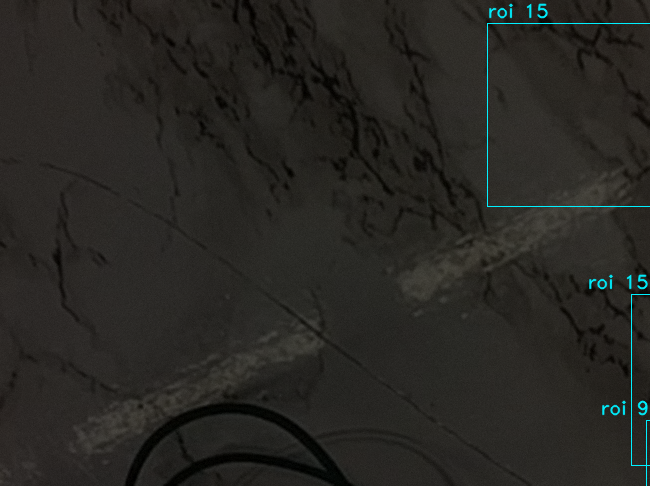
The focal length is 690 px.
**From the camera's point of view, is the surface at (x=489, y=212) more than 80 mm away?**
yes

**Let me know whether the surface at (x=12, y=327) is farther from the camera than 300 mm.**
no

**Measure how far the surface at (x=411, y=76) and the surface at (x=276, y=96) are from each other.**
Just about 29 mm.

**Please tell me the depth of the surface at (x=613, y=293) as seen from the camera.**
Close to 137 mm.

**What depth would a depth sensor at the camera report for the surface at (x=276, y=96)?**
Depth: 146 mm.

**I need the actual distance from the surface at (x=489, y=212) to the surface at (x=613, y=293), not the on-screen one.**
Looks like 32 mm.

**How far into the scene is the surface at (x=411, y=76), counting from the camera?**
Approximately 145 mm.

